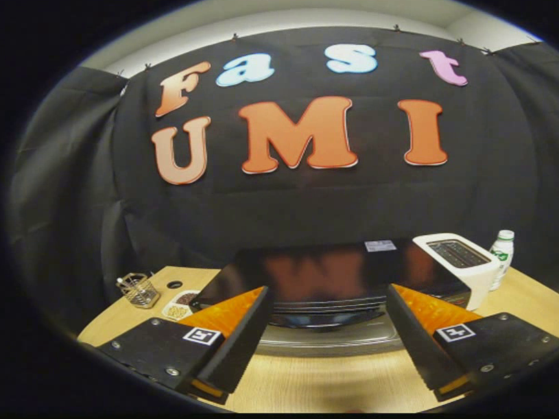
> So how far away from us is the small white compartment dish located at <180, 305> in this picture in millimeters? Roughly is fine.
496 mm
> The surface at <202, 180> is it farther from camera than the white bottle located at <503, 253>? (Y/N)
Y
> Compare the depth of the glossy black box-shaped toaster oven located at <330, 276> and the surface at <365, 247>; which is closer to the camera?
the glossy black box-shaped toaster oven located at <330, 276>
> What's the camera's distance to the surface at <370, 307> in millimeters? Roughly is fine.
199 mm
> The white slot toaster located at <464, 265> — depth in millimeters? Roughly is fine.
263 mm
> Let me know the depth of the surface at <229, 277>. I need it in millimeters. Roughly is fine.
324 mm
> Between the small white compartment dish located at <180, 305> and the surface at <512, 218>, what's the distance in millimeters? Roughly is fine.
1254 mm
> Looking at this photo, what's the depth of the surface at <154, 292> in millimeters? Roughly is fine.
566 mm
